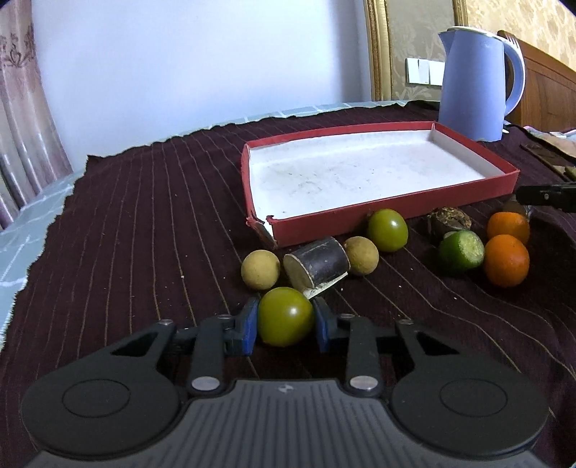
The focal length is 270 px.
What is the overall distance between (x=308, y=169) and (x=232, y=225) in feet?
0.43

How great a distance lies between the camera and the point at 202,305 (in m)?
0.18

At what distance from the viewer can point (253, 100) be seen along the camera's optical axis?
818 millimetres

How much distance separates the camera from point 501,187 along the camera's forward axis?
23.1 cm

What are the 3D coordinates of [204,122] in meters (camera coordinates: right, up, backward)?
(-0.281, 0.405, -0.840)

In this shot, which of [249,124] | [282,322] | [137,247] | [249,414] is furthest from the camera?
[249,124]

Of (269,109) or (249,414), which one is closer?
(249,414)

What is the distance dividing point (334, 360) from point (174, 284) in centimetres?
13.4

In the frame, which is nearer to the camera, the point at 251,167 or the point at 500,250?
the point at 500,250

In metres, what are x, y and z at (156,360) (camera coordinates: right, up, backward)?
(-0.038, -0.035, -0.066)

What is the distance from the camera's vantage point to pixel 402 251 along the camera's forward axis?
201 mm

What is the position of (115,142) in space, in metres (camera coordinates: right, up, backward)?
(-0.643, 0.364, -0.820)

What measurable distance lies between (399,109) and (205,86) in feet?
2.00

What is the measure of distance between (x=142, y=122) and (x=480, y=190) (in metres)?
0.99

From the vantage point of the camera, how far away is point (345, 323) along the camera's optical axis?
0.10 meters

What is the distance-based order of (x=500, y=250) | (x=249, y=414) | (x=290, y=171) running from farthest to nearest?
(x=290, y=171) > (x=500, y=250) > (x=249, y=414)

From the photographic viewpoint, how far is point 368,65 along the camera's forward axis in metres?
0.69

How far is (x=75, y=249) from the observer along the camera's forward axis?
0.26m

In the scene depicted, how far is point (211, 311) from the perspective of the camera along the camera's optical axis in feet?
0.57

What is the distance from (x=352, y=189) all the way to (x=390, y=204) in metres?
0.08

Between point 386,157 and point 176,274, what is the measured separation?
296mm

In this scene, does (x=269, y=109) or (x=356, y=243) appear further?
(x=269, y=109)

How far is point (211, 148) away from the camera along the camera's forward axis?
0.45 meters
